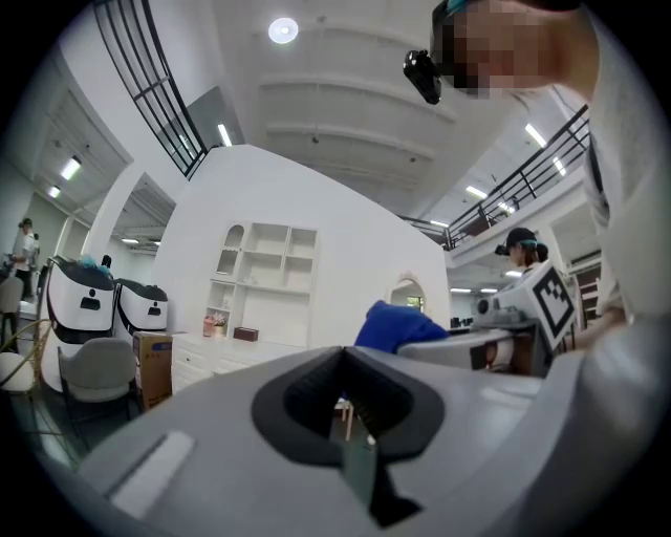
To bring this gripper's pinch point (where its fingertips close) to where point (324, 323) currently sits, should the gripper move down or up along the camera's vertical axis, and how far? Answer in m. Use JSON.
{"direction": "down", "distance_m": 0.510}

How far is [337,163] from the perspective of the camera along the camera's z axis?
16.405 ft

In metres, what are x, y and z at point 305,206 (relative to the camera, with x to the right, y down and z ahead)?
(-0.440, -0.797, 1.904)

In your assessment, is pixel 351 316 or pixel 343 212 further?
pixel 343 212

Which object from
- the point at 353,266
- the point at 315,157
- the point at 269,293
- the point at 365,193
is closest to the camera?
the point at 269,293

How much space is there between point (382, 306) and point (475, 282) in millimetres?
6863

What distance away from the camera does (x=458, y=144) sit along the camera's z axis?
3387mm

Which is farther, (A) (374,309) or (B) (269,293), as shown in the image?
(B) (269,293)

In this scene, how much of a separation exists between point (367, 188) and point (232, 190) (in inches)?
208.37

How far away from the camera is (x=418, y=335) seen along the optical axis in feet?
0.427

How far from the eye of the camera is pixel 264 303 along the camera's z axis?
1.515m

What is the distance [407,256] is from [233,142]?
524.1 centimetres

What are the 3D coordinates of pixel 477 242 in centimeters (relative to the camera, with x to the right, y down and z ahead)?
(335.1, -62.9, 310.4)

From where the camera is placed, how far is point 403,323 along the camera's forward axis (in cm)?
14.0

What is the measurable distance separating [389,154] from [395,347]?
617.4cm

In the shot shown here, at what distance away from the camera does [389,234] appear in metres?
1.957

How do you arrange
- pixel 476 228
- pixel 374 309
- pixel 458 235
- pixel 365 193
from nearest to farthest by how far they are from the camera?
pixel 374 309 → pixel 476 228 → pixel 458 235 → pixel 365 193

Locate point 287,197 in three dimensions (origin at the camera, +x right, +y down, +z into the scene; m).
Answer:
(-0.686, -0.930, 1.906)

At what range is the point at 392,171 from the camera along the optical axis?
514.7 cm

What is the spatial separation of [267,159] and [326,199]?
4.147 feet

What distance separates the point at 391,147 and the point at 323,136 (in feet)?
7.363

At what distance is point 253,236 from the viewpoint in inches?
60.40

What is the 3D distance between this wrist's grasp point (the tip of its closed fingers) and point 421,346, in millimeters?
61

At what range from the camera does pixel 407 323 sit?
0.454 ft

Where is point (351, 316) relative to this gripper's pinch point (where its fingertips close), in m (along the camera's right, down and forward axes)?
(0.114, 0.450, 1.502)

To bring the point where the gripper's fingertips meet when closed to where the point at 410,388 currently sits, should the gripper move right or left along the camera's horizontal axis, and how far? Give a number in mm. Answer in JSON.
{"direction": "right", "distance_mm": 22}

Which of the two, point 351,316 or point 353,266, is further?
point 353,266
